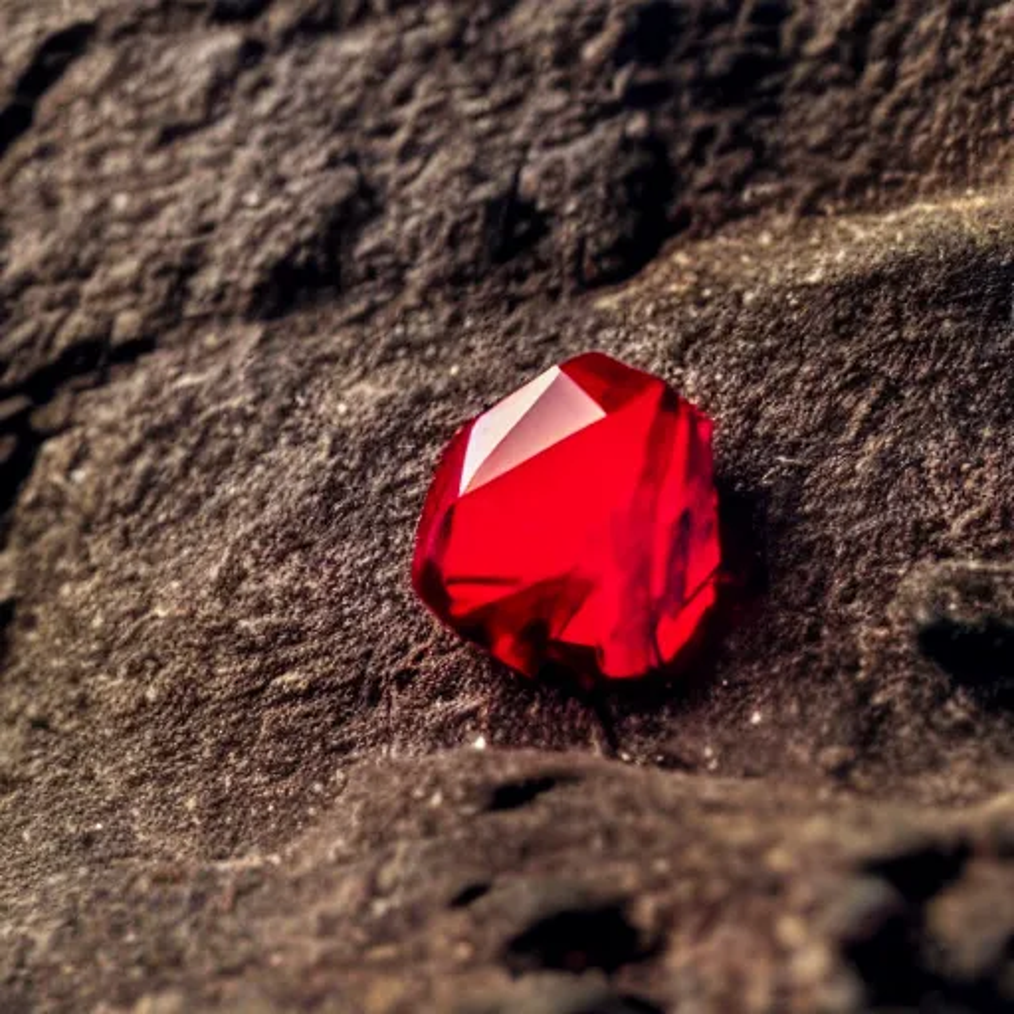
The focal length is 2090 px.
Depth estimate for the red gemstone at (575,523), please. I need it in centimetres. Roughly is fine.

around 9 cm

